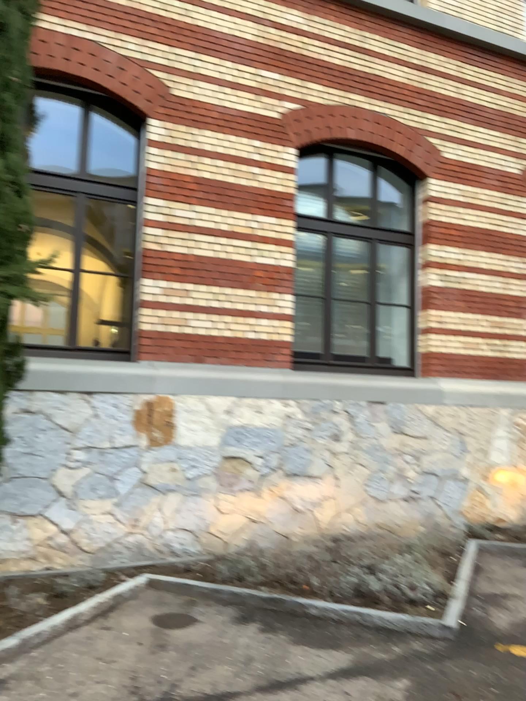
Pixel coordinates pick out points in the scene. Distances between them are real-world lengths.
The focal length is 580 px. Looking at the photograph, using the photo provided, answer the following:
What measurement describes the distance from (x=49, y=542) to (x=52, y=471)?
1.87 ft

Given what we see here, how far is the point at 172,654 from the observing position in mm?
3348

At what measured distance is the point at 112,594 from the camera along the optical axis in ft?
13.9

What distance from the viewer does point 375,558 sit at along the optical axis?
4.50 m

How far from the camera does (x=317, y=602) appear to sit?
13.1 ft

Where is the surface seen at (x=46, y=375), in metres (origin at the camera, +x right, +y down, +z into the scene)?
(-1.83, 0.27, 4.97)

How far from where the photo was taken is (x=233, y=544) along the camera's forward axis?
190 inches

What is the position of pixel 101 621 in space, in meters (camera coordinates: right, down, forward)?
(-1.06, 1.84, 3.87)

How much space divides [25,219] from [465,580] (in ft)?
13.1

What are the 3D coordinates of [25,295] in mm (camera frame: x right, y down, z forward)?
(-1454, -289, 3584)

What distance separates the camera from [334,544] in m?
4.71

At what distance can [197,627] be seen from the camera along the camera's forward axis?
379 cm

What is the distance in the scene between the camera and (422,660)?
3.27 m

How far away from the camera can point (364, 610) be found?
391cm
